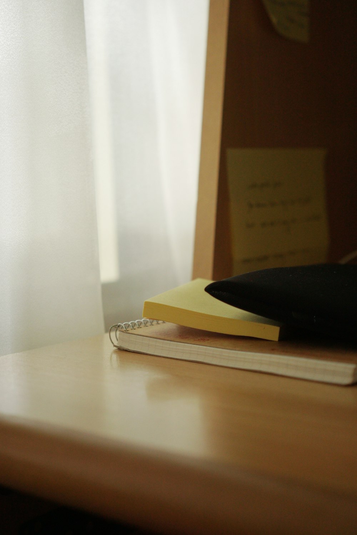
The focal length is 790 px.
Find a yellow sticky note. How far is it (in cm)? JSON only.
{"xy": [277, 207], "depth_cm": 55.1}
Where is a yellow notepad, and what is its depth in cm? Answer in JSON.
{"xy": [207, 313], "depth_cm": 37.4}
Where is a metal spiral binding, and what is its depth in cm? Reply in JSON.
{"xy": [131, 327], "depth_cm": 39.4}
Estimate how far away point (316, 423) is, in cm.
29.3
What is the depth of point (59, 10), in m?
0.411
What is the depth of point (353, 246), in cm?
64.8
